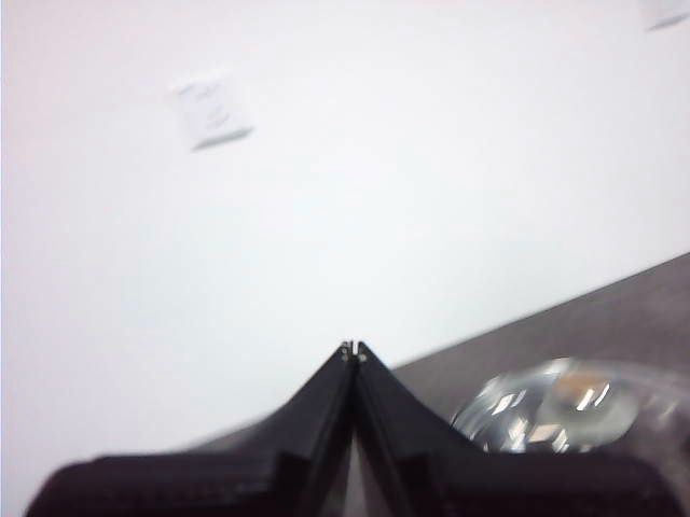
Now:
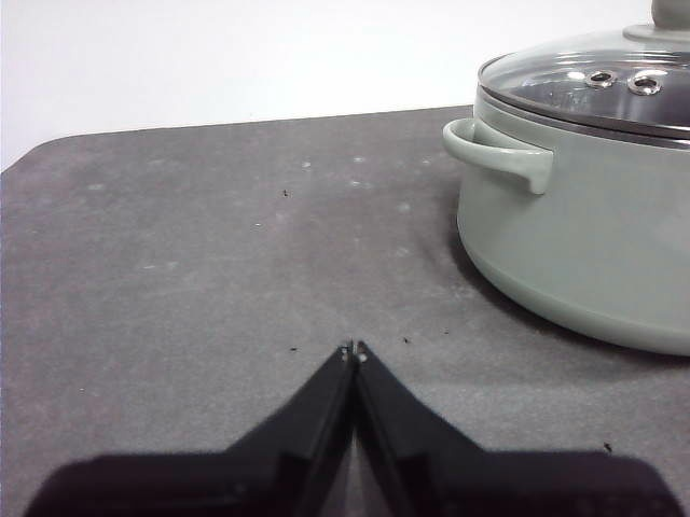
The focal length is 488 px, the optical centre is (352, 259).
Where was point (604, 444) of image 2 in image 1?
out of view
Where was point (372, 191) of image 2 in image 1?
hidden
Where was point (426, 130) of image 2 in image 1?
hidden
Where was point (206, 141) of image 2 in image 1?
hidden
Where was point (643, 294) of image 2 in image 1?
out of view
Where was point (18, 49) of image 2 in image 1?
[33, 428]
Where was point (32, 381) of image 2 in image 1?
out of view
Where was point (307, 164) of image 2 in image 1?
hidden
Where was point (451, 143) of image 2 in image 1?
out of view
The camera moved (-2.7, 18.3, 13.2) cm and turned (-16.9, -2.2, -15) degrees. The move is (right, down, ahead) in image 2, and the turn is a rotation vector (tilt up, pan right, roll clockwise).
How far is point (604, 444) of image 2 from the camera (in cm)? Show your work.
Same point in image 1: out of view, so can't triangulate
Depth by eye: about 24.4 cm
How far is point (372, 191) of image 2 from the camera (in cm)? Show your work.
Same point in image 1: hidden, so can't triangulate
Depth by eye: about 52.3 cm
